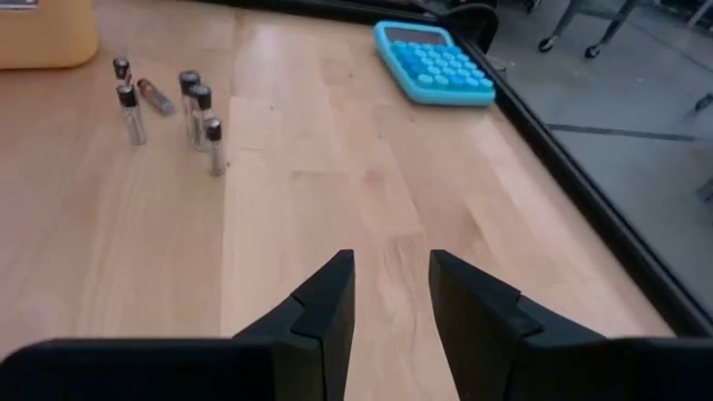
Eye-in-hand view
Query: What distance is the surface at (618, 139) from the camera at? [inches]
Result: 90.6
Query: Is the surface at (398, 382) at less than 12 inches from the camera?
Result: Yes.
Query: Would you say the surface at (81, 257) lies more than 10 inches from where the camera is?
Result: No.
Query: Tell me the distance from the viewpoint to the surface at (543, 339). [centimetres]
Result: 5.7
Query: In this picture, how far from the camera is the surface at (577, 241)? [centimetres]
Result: 29.4
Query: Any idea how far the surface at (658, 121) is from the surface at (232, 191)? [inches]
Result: 132.3
